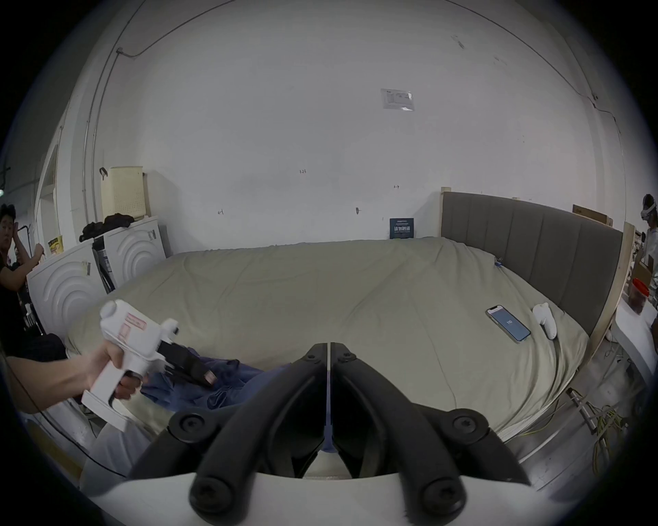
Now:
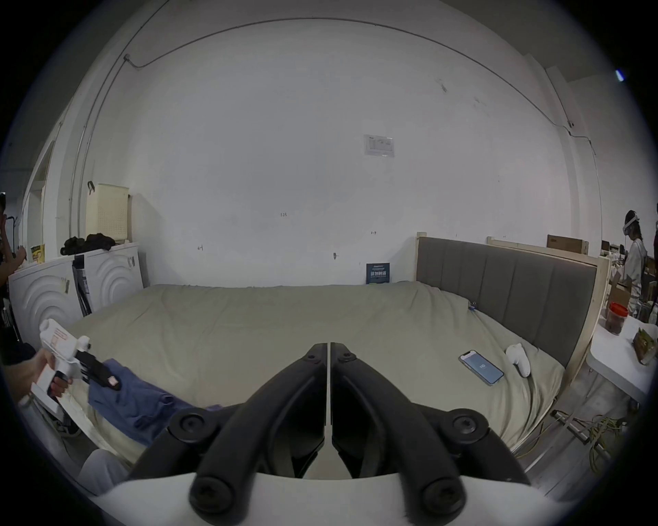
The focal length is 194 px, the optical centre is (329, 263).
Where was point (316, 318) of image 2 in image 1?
[340, 270]
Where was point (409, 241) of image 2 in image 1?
[433, 196]
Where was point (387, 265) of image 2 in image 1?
[411, 220]
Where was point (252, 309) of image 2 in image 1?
[275, 265]
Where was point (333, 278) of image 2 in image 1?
[356, 234]
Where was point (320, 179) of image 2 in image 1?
[338, 134]
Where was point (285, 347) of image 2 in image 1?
[309, 298]
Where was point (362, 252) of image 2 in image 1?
[384, 206]
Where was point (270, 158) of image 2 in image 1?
[284, 116]
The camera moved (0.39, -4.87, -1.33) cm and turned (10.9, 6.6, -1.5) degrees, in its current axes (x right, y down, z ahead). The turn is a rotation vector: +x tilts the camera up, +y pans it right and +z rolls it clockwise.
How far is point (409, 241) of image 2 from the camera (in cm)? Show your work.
In image 1: (433, 196)
Lens distortion: too large to triangulate
Estimated depth ≈ 133.4 cm
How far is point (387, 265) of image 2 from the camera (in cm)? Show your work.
In image 1: (411, 220)
Lens distortion: small
Corrected for the turn = (411, 220) rotated by (-10.9, -6.6, 1.5) degrees = (385, 260)
Disparity in y = 260 - 265 = -5 px, too small to triangulate
Estimated depth ≈ 135.0 cm
